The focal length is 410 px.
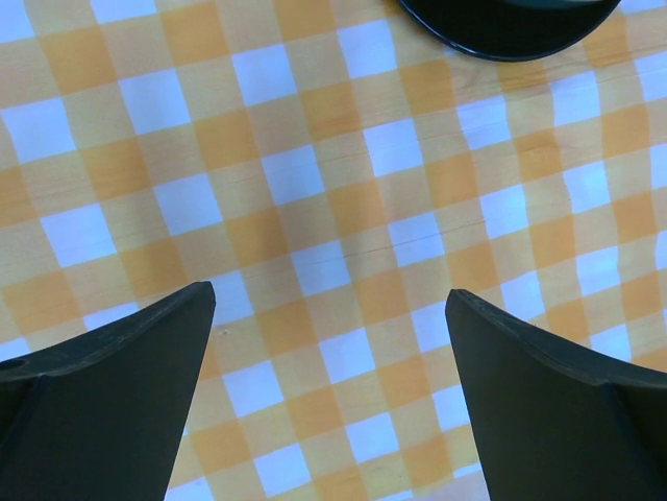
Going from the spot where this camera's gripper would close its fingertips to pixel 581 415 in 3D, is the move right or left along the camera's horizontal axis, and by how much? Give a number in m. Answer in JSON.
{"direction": "right", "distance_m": 0.045}

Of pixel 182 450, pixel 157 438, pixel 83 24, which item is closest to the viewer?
pixel 157 438

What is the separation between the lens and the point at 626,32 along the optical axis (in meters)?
0.22

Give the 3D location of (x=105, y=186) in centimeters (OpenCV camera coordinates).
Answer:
(-10.8, -3.0, 19.1)

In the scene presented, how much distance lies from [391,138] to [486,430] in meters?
0.14

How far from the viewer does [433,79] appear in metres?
0.21

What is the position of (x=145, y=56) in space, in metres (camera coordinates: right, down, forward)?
(-0.088, -0.089, 0.187)

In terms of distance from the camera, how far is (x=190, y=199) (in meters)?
0.20

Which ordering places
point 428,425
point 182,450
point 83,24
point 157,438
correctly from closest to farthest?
point 157,438 → point 83,24 → point 182,450 → point 428,425

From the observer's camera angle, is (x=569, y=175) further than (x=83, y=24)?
Yes

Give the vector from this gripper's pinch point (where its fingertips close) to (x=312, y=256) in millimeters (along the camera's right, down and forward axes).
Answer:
(-9, -15, 60)

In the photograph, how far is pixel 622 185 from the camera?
22.9 centimetres

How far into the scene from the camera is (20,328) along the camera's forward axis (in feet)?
0.63

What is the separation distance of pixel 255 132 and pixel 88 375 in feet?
0.48

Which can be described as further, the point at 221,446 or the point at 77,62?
the point at 221,446

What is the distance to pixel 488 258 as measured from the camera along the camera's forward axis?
8.78 inches

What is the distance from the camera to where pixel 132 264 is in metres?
0.20

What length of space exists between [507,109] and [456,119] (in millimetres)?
29

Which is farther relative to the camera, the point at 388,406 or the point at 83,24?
the point at 388,406

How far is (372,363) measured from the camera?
0.22 m

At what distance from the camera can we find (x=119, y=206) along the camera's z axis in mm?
193

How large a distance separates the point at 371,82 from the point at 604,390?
174 mm

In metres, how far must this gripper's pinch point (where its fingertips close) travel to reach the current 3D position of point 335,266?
0.06

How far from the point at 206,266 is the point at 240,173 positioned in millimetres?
49

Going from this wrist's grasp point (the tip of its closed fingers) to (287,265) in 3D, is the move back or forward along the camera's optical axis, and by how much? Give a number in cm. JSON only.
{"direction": "forward", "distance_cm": 6.0}

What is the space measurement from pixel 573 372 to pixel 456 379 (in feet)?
0.55

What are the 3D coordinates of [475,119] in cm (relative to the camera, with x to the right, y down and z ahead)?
(7.3, -6.8, 21.2)
